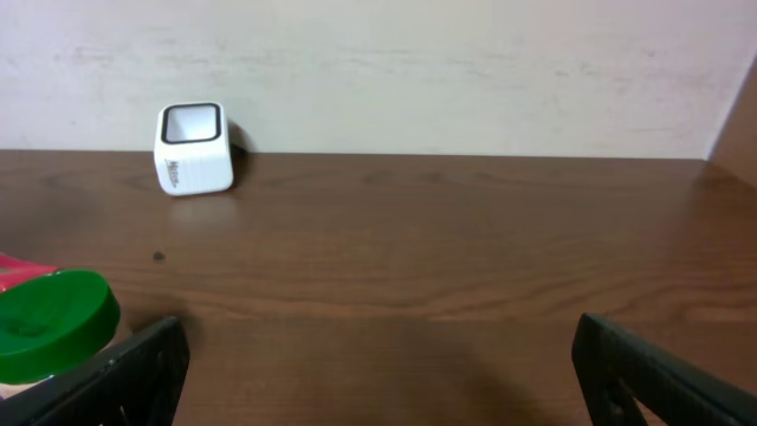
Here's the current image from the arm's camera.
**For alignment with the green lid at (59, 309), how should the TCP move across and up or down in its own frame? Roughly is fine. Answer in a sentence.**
To line the gripper up with the green lid at (59, 309) in its own frame, it should move 17 centimetres left and 7 centimetres down.

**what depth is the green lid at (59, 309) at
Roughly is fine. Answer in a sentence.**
In camera coordinates, the green lid at (59, 309) has a depth of 21 centimetres.

